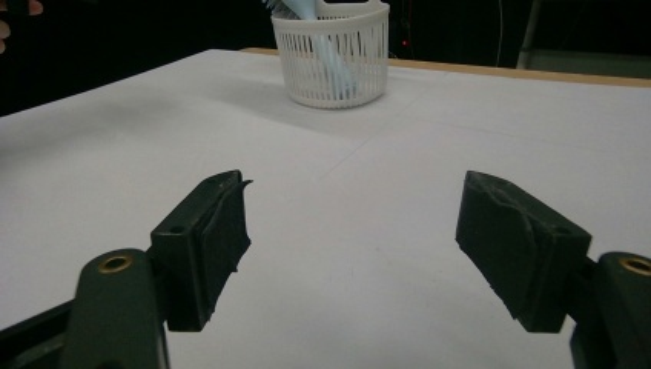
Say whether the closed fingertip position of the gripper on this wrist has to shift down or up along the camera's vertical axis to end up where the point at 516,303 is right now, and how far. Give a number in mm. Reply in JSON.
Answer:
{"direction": "down", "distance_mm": 21}

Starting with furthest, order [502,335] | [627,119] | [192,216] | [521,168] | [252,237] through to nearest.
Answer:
[627,119]
[521,168]
[252,237]
[502,335]
[192,216]

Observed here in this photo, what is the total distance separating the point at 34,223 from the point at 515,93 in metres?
0.461

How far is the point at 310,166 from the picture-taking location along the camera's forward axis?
0.281 meters

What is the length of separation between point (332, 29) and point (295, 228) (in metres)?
0.203

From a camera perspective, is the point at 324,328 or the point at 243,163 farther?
the point at 243,163

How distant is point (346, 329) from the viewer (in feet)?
0.524

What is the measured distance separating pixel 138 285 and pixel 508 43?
5.614 feet

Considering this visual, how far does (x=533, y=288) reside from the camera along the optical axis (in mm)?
71

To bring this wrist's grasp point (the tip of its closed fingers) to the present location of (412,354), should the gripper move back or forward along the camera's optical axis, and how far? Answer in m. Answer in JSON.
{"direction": "forward", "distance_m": 0.034}

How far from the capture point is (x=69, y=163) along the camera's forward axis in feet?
1.099

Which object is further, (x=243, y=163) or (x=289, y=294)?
(x=243, y=163)

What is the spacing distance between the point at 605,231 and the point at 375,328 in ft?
0.480

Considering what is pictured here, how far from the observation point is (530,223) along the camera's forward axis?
2.81 inches

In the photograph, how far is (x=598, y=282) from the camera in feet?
0.202

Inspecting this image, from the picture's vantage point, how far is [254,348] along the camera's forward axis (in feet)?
0.515

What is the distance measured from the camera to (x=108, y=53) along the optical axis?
2.758 feet

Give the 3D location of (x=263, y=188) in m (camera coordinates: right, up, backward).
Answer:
(-0.048, -0.003, -0.263)

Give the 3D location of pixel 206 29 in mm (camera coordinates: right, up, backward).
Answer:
(-392, 510, -1098)

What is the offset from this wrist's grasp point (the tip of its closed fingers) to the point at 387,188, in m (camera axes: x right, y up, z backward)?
(0.037, 0.004, -0.133)

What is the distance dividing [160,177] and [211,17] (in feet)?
3.322

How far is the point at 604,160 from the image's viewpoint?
242 mm

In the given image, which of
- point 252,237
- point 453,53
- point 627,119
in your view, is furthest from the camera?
point 453,53

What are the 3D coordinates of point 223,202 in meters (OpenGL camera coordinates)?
(-0.025, -0.004, -0.083)

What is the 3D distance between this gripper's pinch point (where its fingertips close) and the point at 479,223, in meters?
0.041

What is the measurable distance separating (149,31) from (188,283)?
1074 mm

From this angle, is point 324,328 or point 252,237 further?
point 252,237
